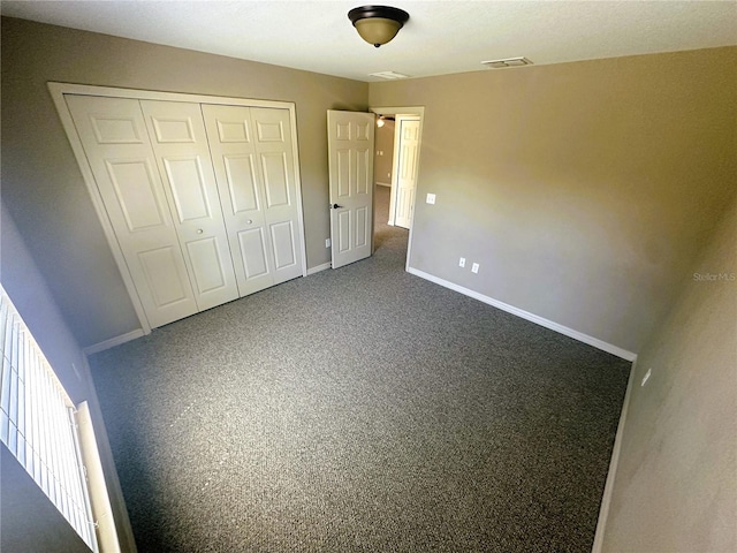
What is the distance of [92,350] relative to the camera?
2535 millimetres

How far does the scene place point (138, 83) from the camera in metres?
2.24

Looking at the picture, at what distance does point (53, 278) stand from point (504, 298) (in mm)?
4050

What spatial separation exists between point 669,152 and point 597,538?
2.49 m

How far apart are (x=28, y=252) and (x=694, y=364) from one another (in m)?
3.73

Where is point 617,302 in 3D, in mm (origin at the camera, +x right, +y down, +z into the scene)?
(2170, 226, 2598)

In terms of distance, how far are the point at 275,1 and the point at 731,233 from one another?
2630mm

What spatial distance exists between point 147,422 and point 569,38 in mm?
3597

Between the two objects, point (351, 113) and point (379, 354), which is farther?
point (351, 113)

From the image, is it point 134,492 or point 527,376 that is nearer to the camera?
point 134,492

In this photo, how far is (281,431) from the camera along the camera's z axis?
1.94 meters

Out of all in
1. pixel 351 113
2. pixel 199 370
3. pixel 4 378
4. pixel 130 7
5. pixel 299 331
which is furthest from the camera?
pixel 351 113

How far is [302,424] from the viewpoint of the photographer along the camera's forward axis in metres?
1.99

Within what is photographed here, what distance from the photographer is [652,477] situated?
3.83 ft

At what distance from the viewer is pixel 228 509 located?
60.7 inches

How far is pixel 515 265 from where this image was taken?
10.3 feet

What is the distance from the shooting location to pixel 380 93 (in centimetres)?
370

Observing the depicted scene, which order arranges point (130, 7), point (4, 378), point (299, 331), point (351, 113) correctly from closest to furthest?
point (4, 378) < point (130, 7) < point (299, 331) < point (351, 113)

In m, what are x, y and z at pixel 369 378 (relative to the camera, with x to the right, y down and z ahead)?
(0.00, 0.81, 2.37)

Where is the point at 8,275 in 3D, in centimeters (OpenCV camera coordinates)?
(-159, 0, 132)

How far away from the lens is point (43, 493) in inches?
28.0

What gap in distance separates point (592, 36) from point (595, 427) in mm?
2449
